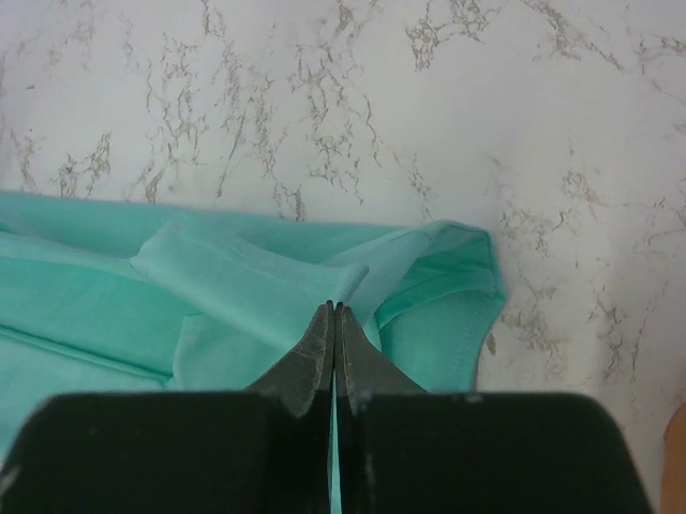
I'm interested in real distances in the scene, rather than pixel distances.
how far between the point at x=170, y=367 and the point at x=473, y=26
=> 0.362 m
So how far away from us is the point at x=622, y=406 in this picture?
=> 0.240 m
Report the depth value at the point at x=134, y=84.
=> 0.430 m
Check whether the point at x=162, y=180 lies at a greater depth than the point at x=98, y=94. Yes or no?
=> no
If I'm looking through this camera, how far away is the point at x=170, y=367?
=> 0.319 m
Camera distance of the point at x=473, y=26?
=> 0.338 m
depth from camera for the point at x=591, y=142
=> 0.287 m
